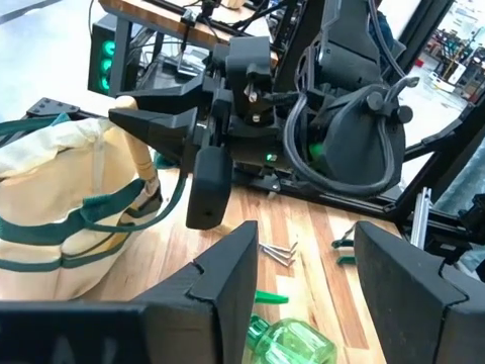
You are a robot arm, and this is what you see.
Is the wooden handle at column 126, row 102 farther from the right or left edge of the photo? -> Right
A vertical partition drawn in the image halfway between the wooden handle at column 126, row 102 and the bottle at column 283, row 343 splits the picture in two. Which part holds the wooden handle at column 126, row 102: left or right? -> Left
